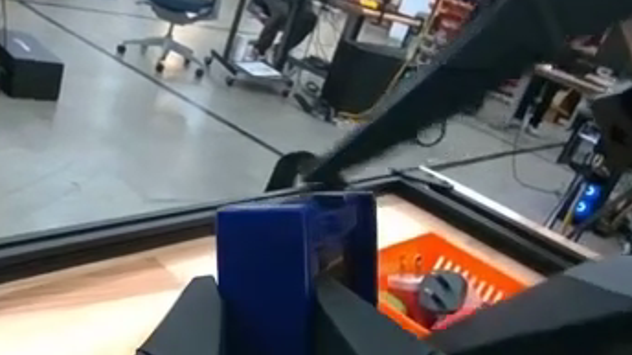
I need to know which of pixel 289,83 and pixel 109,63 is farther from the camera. pixel 289,83
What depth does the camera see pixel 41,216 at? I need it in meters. 1.95 m
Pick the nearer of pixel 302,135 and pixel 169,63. pixel 302,135
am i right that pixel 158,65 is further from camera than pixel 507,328 yes
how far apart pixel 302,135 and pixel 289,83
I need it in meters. 0.95 m
